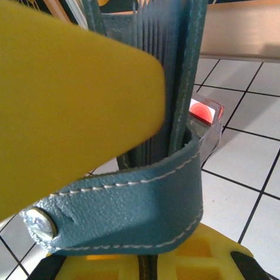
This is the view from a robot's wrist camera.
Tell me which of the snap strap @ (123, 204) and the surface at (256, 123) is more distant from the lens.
surface at (256, 123)
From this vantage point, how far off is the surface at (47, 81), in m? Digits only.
0.036
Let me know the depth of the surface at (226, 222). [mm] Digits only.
325
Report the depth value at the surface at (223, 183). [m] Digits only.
0.363
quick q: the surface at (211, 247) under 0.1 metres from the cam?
yes
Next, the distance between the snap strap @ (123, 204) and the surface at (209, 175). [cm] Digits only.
35.2
